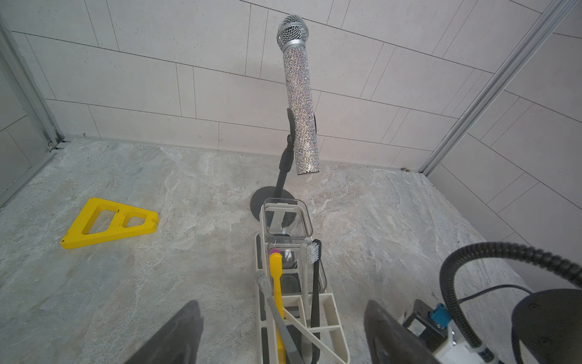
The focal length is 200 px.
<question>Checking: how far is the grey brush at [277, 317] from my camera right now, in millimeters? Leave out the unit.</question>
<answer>212</answer>
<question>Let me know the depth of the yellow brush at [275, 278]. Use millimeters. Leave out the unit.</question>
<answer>245</answer>
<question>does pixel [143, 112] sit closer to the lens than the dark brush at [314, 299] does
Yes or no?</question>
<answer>no</answer>
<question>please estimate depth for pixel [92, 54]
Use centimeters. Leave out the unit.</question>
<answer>42.5</answer>
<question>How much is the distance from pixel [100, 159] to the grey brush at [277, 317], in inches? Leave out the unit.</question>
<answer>20.4</answer>
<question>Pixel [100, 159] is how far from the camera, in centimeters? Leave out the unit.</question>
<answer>46.4</answer>
